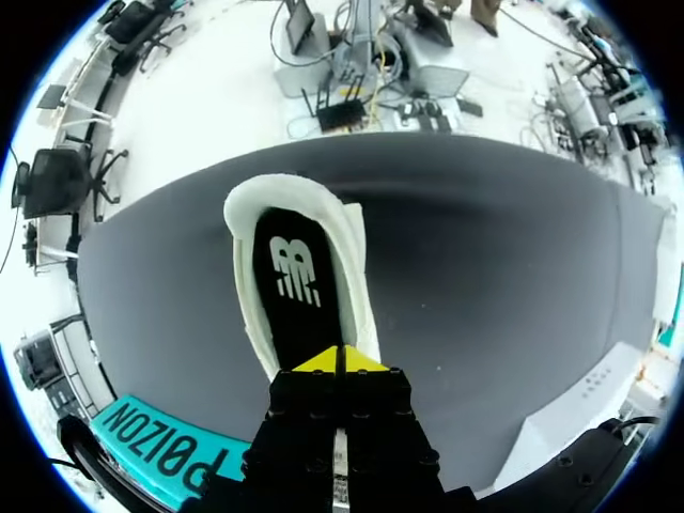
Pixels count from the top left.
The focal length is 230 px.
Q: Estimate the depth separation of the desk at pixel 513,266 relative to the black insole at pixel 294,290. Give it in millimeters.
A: 28mm
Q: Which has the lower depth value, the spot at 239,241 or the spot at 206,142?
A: the spot at 239,241
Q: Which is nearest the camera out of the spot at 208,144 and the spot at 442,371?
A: the spot at 442,371
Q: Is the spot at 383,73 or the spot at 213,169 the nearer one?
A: the spot at 213,169
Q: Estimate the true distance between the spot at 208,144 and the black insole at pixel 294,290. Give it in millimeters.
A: 1232mm
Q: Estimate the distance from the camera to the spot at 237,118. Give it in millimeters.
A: 916mm
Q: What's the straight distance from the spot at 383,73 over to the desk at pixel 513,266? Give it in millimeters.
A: 929mm
